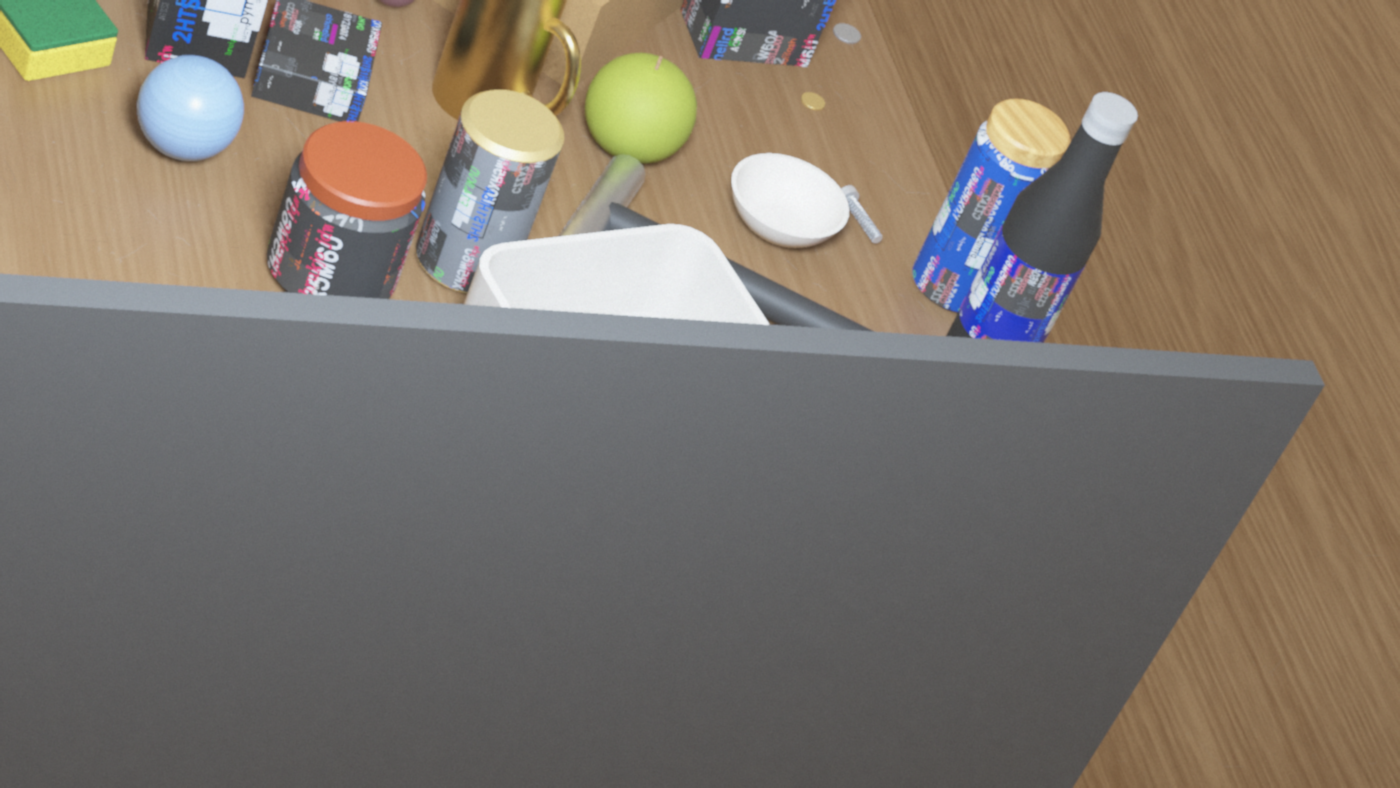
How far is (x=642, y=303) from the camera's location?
205.3 centimetres

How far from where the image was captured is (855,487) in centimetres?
179.5

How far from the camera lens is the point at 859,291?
214.9 centimetres

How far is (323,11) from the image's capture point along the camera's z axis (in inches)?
83.99

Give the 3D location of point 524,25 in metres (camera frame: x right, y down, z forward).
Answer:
(-0.115, -0.242, 2.086)

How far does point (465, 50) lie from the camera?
2.11 metres

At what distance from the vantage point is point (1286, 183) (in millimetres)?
4080

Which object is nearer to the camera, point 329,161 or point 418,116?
point 329,161

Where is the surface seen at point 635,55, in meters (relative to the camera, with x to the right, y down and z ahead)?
(-0.044, -0.229, 2.146)

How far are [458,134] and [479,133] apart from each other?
0.80 inches

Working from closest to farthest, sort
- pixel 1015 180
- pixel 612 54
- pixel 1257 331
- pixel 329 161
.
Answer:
pixel 329 161, pixel 1015 180, pixel 612 54, pixel 1257 331

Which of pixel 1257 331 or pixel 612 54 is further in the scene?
pixel 1257 331

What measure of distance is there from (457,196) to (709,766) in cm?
38.6

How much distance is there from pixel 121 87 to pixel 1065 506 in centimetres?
67.7

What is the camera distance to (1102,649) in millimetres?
1967

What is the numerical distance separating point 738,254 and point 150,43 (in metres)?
0.41

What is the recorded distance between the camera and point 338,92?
6.842 ft
